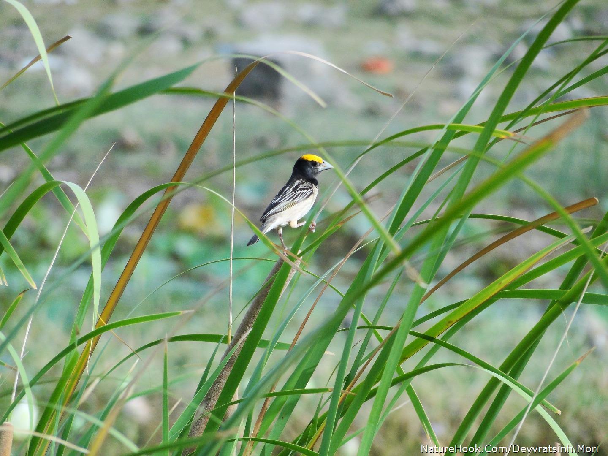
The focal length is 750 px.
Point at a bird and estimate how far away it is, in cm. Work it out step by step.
Location: (293, 197)
Edges: (251, 245), (320, 157)
Span in the image = √((320 − 251)² + (245 − 157)²) = 112 px
True span ≈ 13.0 cm
Distance from the camera = focal length × true span ÷ span in the image = 750 × 13.0 ÷ 112 = 87.1 cm
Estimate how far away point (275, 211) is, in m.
0.863
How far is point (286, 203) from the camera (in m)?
0.867
